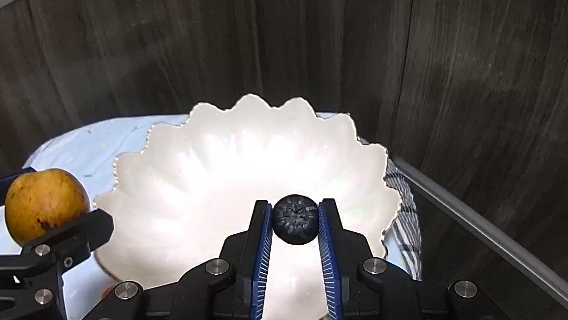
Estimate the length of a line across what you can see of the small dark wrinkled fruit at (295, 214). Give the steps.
Real size ≈ 2.1 cm
Endpoints: (295, 194), (295, 245)
Size in the image = 245 - 194 = 51 px
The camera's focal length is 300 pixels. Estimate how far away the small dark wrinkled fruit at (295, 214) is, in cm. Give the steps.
Depth = focal length × real size / size in the image = 300 × 2.1 / 51 = 12.4 cm
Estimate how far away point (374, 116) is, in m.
0.448
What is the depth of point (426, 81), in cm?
34.3
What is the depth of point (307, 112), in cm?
35.4
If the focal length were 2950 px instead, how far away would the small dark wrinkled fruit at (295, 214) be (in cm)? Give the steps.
Depth = focal length × real size / size in the image = 2950 × 2.1 / 51 = 121.5 cm
